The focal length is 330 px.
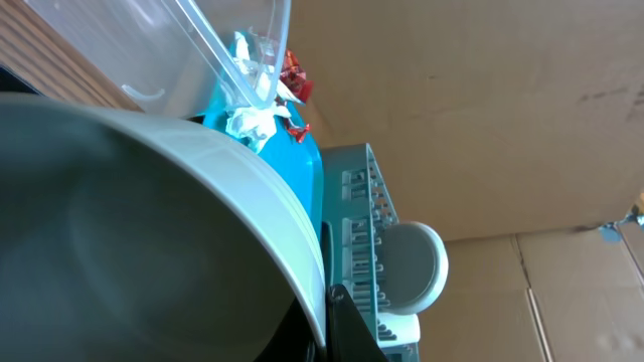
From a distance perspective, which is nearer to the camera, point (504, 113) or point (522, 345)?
point (504, 113)

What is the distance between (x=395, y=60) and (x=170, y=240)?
59.2cm

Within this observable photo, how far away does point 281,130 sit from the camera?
49.4cm

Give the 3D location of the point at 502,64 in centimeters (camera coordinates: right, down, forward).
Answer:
(34.2, -22.4, 61.9)

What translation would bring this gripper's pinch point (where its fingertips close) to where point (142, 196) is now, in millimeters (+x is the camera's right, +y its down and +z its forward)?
(-64, -28, 21)

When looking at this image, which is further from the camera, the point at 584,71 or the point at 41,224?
the point at 584,71

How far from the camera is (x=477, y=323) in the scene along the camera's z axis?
1.06 m

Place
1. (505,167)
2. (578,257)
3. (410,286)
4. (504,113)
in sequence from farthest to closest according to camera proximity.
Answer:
(578,257)
(505,167)
(504,113)
(410,286)

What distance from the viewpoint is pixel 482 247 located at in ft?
3.89

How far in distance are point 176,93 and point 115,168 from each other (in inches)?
5.51

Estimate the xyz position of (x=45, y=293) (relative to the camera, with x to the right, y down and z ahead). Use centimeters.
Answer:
(-9.7, 3.9, 11.3)

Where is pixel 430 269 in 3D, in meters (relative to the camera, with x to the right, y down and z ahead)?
(0.195, 0.162, 0.597)

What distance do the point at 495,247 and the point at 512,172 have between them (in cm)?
41.4

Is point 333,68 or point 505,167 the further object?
point 505,167

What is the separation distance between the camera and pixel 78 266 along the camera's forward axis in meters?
0.12

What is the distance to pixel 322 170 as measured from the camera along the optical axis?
2.020ft

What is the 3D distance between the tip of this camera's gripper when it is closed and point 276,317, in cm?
3.2

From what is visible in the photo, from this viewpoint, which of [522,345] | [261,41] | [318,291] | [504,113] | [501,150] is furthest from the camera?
[522,345]

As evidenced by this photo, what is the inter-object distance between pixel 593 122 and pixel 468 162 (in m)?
0.27

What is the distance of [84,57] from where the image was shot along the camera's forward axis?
0.700 feet

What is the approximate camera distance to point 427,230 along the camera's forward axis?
643 mm

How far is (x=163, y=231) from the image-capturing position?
4.85 inches

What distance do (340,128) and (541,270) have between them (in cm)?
86.7

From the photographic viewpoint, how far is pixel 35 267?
112 millimetres

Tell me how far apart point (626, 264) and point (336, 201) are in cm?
105.3

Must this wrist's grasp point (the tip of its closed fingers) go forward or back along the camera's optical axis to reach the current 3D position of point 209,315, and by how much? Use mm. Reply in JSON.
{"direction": "forward", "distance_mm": 35}

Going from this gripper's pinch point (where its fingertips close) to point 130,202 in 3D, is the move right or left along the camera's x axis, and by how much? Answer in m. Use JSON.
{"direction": "left", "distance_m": 0.069}
